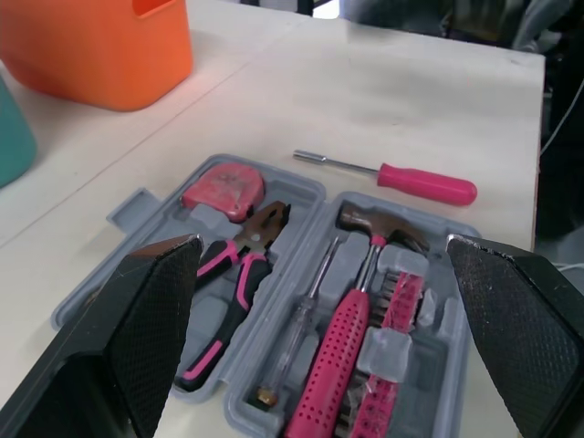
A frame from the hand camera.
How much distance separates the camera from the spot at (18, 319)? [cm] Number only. 23.5
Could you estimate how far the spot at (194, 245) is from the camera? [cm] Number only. 9.5
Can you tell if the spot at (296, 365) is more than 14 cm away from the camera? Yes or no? yes
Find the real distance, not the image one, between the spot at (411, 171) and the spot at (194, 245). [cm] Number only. 27.6
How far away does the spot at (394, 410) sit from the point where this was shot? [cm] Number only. 19.8
